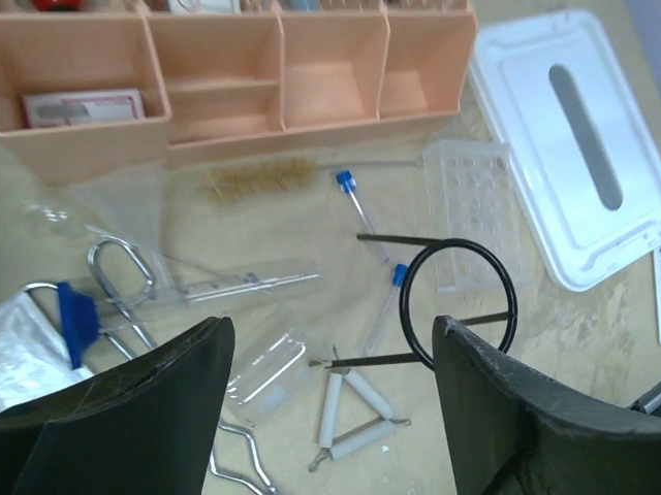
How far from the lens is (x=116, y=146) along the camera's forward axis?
0.883 feet

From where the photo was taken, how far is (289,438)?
1.087 ft

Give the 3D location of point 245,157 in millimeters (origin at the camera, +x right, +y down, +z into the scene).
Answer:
(-66, -71, 352)

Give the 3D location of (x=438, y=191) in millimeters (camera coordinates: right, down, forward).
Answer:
(101, -52, 410)

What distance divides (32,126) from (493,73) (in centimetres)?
39.6

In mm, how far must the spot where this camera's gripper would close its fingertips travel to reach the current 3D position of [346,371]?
217

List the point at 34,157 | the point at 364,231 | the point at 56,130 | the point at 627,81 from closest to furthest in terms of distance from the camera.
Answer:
the point at 56,130, the point at 34,157, the point at 364,231, the point at 627,81

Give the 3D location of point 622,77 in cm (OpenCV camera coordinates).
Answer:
(34.5, -20.1, 50.3)

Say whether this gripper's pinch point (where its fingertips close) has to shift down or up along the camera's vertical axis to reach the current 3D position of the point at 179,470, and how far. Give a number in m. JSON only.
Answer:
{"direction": "down", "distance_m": 0.024}

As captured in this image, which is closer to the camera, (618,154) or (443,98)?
(443,98)

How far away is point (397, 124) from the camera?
370mm

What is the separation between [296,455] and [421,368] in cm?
12.4

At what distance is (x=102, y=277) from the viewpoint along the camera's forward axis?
30.7 centimetres

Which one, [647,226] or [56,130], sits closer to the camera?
[56,130]

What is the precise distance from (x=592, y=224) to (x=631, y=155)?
0.368 feet

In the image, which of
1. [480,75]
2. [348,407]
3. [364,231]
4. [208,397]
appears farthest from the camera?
[480,75]

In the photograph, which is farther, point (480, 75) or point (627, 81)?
point (627, 81)

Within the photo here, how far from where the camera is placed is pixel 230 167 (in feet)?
1.147

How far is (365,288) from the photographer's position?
371 mm

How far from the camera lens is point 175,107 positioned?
0.997 ft

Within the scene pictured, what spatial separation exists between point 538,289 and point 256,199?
0.290 meters

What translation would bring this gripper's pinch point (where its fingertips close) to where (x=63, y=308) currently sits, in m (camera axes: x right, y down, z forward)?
(-0.148, 0.008, 0.104)

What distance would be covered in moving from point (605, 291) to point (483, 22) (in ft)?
1.049

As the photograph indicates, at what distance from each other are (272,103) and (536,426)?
0.306 meters

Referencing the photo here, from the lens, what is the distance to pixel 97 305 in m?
0.304

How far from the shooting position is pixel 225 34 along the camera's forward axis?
11.45 inches

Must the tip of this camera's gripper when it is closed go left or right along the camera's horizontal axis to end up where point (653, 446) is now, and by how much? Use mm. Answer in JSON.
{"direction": "right", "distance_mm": 31}
